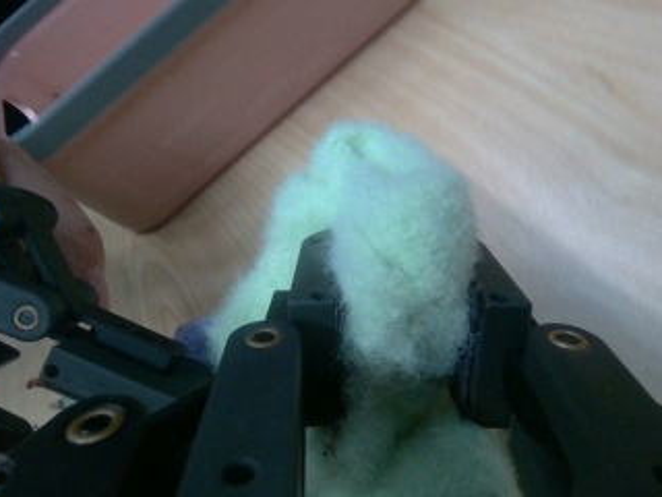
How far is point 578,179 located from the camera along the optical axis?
17.1 centimetres

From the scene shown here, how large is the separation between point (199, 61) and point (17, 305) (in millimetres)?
167

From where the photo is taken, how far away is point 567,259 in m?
0.158

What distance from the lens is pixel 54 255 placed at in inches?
3.87

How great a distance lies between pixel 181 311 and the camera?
0.233m

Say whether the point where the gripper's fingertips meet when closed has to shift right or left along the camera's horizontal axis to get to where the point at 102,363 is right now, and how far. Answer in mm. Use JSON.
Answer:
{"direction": "left", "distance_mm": 55}

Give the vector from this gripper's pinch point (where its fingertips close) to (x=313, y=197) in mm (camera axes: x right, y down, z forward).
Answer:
(-16, -17, -21)

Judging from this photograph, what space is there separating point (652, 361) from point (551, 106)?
11.4 cm

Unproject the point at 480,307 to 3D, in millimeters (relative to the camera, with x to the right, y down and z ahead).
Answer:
(26, 10, 78)

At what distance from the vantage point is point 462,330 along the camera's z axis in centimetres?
8.0

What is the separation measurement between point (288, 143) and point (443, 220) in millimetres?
195

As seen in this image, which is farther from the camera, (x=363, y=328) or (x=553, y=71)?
(x=553, y=71)

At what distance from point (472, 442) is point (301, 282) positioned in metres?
0.043

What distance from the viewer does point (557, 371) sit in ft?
0.205

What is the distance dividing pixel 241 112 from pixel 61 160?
0.093m

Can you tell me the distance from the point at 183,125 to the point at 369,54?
11.7 cm

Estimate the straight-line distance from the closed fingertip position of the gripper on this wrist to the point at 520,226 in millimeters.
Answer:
88

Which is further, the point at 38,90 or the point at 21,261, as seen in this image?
the point at 38,90

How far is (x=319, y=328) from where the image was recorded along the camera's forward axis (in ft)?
0.249

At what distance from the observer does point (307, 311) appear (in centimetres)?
7.5

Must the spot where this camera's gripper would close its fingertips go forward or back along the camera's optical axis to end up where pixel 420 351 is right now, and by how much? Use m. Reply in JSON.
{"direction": "back", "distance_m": 0.033}

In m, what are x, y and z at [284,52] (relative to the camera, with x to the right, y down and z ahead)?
(-0.025, -0.107, 0.245)

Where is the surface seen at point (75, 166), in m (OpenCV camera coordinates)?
(-0.125, -0.040, 0.224)

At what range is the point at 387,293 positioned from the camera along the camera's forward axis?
3.00 inches

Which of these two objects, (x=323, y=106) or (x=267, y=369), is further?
(x=323, y=106)

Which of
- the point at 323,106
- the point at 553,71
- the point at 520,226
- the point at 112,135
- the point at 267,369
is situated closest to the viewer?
the point at 267,369

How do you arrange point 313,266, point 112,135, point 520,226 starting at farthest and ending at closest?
point 112,135 → point 520,226 → point 313,266
